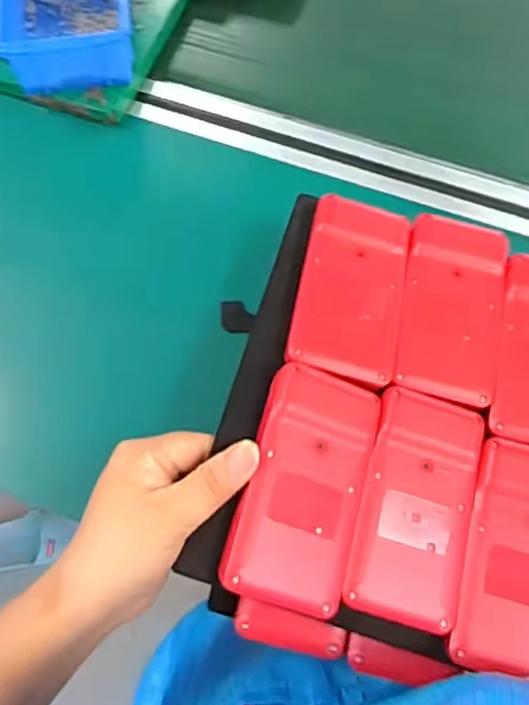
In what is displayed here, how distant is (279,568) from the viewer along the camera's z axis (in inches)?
12.71

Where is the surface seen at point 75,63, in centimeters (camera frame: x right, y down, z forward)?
(-14.1, -21.6, 47.1)

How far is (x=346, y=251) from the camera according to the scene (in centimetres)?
39.1

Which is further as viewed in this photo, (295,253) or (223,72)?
(223,72)

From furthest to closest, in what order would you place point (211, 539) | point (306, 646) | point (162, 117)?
1. point (162, 117)
2. point (306, 646)
3. point (211, 539)

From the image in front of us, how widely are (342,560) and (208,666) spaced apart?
0.158 metres

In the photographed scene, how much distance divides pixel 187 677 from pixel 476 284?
0.320 m

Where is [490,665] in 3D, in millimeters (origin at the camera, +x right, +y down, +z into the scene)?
(115, 158, 331)

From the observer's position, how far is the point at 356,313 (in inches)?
14.86

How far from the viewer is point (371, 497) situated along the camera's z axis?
1.138 feet

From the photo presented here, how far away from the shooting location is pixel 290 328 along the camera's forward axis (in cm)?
36.8

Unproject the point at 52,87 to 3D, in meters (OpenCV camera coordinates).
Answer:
(-0.165, -0.207, 0.492)

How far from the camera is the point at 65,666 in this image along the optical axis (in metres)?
0.315

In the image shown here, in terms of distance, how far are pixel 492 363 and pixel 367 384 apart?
81 millimetres

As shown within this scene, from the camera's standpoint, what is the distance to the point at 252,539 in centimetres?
32.2

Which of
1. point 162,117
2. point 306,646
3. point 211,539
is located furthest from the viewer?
point 162,117

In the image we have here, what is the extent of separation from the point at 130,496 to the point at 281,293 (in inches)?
5.75

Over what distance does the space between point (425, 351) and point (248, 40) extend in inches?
13.94

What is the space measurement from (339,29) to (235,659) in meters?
0.523

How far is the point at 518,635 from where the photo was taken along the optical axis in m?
0.334

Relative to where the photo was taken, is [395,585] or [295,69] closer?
[395,585]

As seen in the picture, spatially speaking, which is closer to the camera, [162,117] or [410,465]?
[410,465]

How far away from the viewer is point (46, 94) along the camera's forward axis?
498 mm
